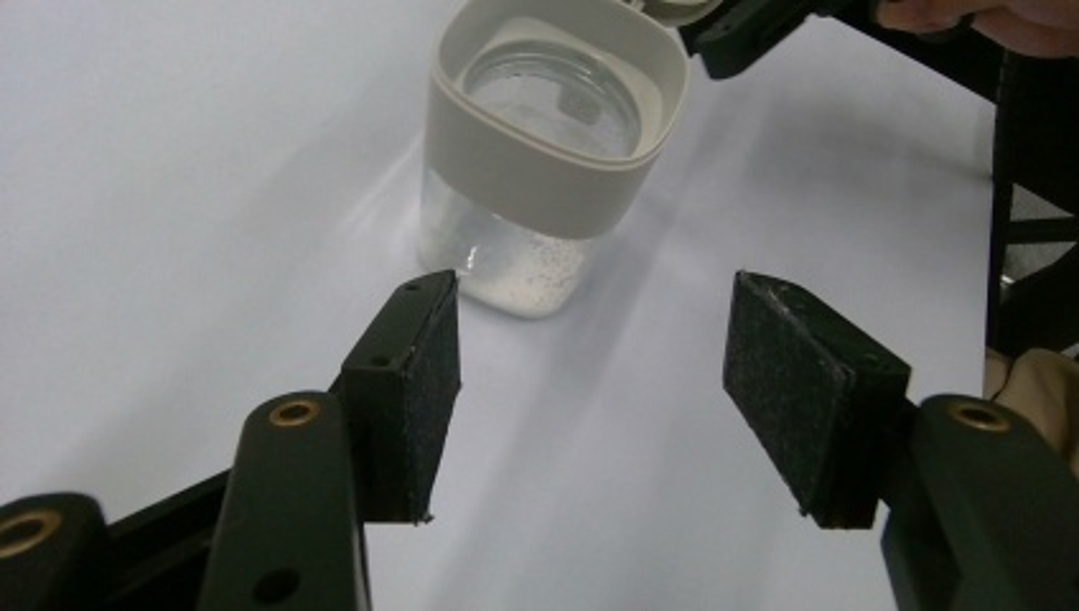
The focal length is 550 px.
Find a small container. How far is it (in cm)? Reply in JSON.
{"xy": [561, 72], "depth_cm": 20.3}
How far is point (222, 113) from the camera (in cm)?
25.3
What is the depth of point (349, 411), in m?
0.07
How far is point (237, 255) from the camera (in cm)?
22.4
